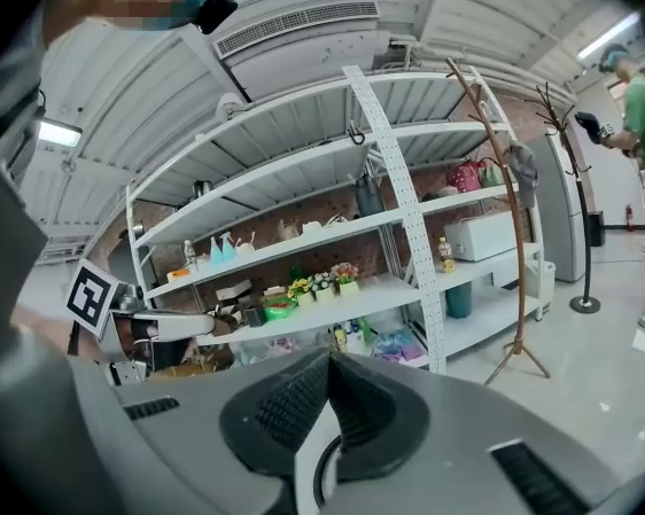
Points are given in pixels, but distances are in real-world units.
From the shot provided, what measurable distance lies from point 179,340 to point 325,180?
1.254m

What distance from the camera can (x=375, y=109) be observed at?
753 millimetres

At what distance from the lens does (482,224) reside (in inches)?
31.29

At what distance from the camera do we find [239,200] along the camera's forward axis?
1.132m

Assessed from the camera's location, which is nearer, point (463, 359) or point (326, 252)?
point (463, 359)

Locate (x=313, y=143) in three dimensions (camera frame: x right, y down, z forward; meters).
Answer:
(-0.083, -0.980, 1.365)

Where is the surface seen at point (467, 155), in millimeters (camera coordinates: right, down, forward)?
(1309, -963, 1177)

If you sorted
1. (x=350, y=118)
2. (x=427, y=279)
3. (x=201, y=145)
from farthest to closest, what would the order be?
(x=350, y=118)
(x=201, y=145)
(x=427, y=279)

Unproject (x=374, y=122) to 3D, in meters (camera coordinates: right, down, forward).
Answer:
(0.260, -0.709, 0.759)

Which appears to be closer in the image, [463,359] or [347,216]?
[463,359]

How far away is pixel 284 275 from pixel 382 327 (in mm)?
957

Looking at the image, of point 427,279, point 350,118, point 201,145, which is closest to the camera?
point 427,279

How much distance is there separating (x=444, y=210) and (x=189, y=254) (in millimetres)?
1999

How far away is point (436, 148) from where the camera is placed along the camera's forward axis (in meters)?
1.017

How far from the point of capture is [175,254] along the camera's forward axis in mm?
1684

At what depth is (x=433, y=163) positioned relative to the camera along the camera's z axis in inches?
49.38

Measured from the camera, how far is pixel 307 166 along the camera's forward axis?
37.43 inches

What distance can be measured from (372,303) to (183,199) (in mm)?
1979

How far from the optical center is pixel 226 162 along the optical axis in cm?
124.1

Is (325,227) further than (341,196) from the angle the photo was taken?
No

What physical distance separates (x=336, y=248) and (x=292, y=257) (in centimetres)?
39.6

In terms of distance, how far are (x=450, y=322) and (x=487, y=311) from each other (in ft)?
1.027

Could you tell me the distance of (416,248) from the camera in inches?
30.80
